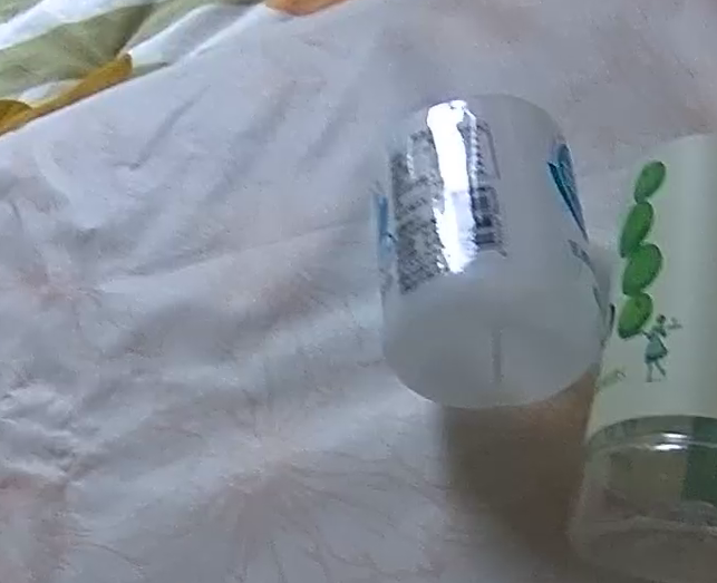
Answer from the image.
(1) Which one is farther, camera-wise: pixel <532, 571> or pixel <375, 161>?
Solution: pixel <375, 161>
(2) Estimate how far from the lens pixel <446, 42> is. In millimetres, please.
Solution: approximately 335 mm
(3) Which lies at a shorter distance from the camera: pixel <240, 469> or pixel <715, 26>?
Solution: pixel <240, 469>
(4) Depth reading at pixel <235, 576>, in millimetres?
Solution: approximately 233 mm
